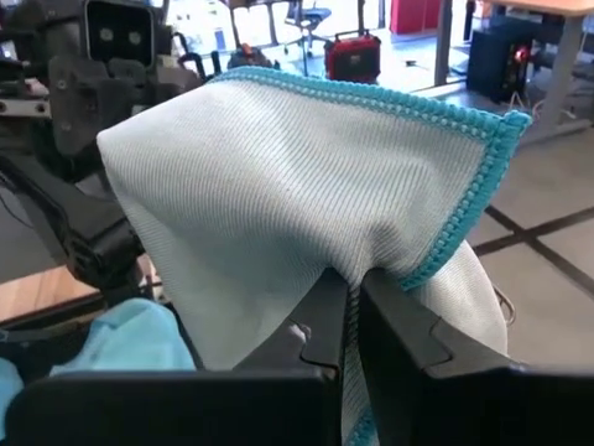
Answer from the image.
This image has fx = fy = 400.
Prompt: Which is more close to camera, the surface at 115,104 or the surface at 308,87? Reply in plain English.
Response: The closer one is the surface at 308,87.

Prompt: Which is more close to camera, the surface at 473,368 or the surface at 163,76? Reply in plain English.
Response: The closer one is the surface at 473,368.

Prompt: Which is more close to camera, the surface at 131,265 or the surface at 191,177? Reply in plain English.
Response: The closer one is the surface at 191,177.

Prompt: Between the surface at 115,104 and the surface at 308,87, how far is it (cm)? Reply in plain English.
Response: 14.6 cm

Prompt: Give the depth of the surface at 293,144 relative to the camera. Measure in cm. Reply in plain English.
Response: 11.1 cm from the camera.

